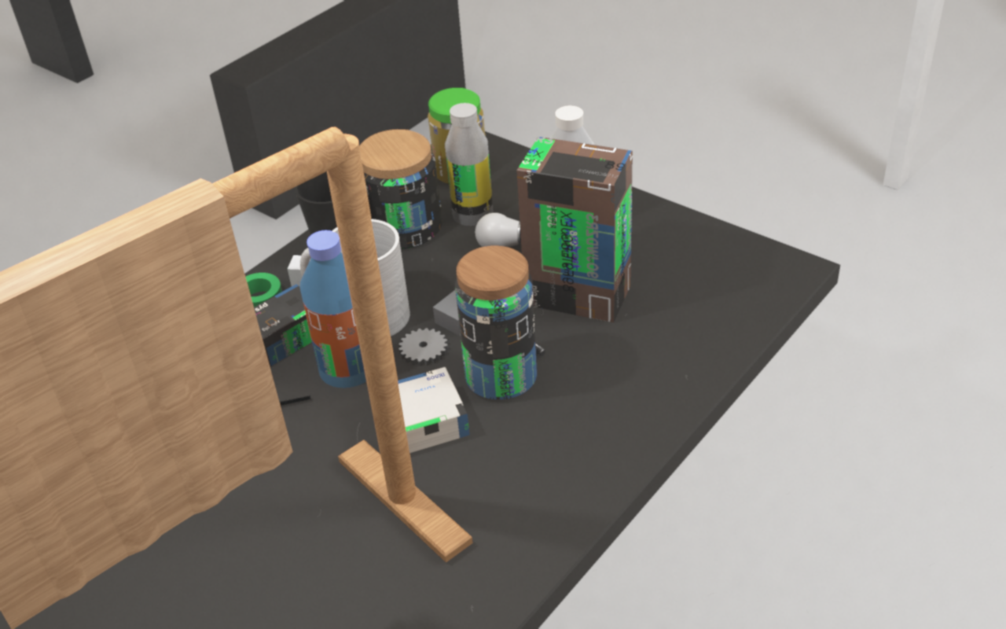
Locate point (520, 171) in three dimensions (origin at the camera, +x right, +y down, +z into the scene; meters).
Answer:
(0.017, -0.140, 1.128)

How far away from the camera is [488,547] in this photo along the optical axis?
1000mm

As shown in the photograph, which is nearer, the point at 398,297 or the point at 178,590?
the point at 178,590

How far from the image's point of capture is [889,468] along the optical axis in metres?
1.971

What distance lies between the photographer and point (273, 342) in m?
1.178

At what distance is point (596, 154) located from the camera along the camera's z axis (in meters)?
1.140

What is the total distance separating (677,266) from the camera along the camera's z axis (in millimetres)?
1278

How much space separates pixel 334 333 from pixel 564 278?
0.248 m

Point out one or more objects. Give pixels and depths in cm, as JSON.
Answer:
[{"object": "bulb", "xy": [497, 231], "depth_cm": 128.7}, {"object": "box", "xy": [431, 410], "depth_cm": 108.8}]

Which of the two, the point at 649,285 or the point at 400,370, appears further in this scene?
the point at 649,285

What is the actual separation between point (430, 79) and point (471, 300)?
6.284 ft

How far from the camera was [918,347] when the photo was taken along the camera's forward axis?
2192mm

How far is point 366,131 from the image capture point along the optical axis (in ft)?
9.058

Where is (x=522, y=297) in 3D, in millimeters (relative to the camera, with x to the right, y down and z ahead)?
(18, -16, 1059)

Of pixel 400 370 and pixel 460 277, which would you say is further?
pixel 400 370

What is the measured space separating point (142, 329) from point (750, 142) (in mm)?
2224

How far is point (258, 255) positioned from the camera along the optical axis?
2533mm

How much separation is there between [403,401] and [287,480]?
130 millimetres
